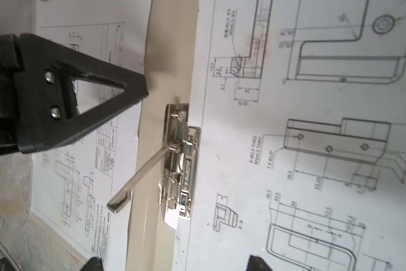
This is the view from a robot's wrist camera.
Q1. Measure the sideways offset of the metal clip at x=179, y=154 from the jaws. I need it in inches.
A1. 0.2 in right

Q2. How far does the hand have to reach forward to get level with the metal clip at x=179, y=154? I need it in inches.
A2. around 4.1 in

